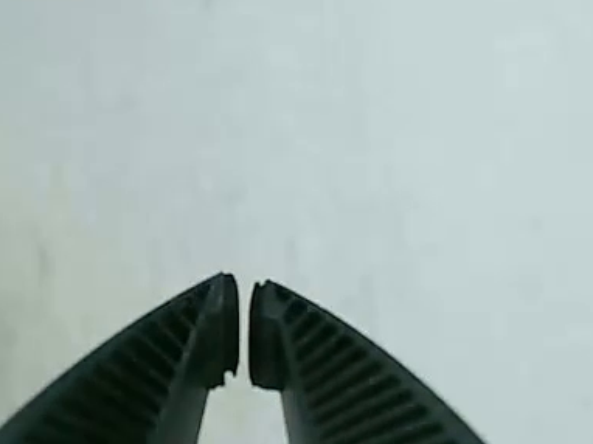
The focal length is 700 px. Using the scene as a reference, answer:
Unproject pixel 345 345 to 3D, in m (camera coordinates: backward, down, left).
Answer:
(-0.119, 0.021, -0.008)

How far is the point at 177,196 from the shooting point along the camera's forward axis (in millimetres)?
303

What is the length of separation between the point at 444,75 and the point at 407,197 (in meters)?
0.075

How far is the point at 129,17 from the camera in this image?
0.338 m

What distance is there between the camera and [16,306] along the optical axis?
0.275 m

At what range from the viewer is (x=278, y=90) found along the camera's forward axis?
333 millimetres

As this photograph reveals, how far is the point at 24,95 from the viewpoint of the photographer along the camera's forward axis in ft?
1.027

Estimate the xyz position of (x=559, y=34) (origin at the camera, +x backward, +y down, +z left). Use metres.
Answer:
(-0.373, -0.100, -0.140)

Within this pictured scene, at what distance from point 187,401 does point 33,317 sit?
0.603ft

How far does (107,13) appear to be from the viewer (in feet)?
1.107

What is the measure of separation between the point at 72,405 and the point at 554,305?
0.251 m

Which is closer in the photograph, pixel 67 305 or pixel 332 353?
pixel 332 353

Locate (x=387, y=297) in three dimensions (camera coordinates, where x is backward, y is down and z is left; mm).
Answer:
(-297, 32, -38)

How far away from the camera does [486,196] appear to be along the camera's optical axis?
1.062 feet

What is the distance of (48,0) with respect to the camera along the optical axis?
13.22 inches

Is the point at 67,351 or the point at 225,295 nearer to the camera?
the point at 225,295

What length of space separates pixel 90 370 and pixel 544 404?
229 millimetres

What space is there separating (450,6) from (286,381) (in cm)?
30.1

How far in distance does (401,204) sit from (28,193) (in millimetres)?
162

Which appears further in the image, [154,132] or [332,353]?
[154,132]

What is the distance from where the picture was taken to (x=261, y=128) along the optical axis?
12.72 inches
